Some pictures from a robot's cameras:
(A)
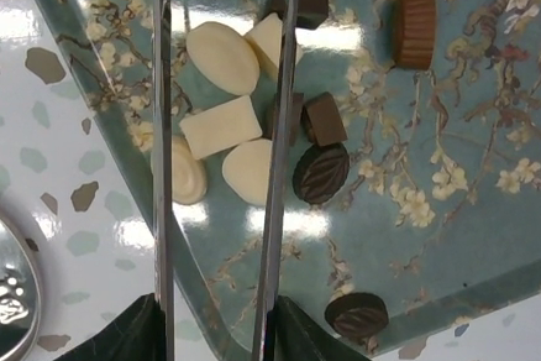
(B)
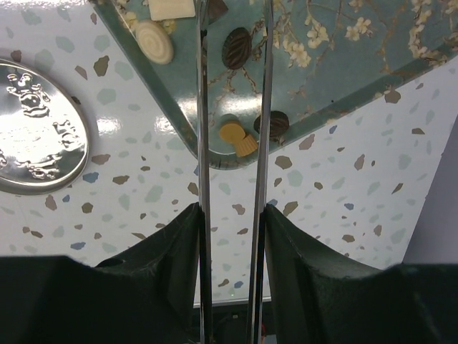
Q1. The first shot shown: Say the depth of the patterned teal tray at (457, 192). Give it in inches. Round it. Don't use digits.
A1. eleven inches

